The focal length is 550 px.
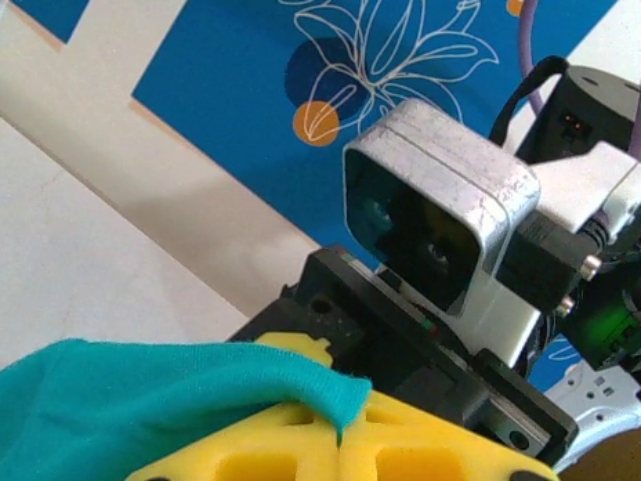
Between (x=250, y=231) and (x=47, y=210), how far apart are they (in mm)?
258

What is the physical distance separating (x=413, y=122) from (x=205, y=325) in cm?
60.0

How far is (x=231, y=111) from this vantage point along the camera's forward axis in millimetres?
719

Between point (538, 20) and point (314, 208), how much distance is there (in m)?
0.360

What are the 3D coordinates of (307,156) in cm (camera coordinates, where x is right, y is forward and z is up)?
(-1.7, 71.9, 11.1)

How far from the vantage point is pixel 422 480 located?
0.074 meters

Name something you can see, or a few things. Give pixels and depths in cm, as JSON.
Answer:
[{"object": "teal t-shirt", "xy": [68, 422], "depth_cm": 9.8}]

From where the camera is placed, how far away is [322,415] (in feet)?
0.260

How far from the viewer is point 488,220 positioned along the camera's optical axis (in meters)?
0.113

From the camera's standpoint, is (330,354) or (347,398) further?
(330,354)

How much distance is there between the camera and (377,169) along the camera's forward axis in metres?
0.125

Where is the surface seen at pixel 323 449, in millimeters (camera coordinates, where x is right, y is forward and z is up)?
(0, 71, -27)

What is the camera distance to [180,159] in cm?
75.6

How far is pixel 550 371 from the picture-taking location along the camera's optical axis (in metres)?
0.757

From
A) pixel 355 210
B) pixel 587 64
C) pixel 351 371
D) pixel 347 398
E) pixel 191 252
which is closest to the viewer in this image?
pixel 347 398

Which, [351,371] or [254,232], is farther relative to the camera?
[254,232]

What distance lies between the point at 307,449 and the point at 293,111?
66.1cm

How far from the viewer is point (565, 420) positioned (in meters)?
0.151
